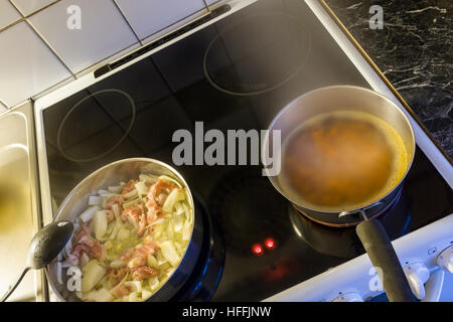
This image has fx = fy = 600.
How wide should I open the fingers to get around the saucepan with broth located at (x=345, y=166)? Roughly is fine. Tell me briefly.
Somewhere near 191 mm.
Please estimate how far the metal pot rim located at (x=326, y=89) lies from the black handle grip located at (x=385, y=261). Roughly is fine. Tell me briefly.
Around 256 mm, point to point.
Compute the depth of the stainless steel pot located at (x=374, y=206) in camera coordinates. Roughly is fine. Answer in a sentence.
The stainless steel pot located at (x=374, y=206) sits about 725 mm away.
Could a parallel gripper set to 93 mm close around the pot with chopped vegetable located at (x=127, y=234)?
no
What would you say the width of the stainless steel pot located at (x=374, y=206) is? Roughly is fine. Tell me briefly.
Probably around 173 mm.
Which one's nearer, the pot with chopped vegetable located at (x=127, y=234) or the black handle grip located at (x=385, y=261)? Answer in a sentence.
The closer one is the black handle grip.
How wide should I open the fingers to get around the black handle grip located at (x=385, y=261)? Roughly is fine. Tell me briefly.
28 mm or so.
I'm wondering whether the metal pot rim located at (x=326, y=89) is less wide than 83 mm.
no
